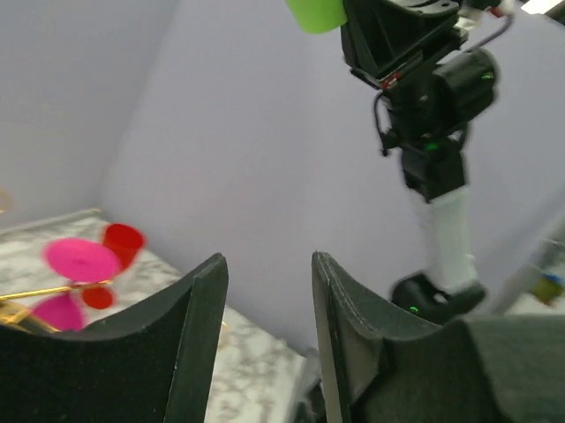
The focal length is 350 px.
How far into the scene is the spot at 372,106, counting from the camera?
78.0 cm
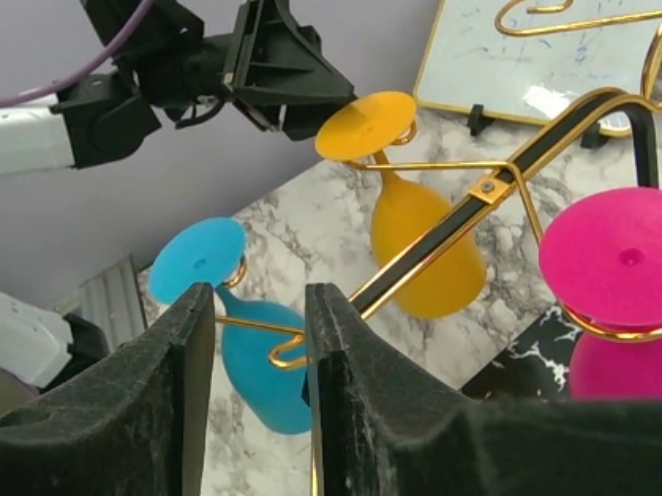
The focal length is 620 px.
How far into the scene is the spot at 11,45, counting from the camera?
69.4 cm
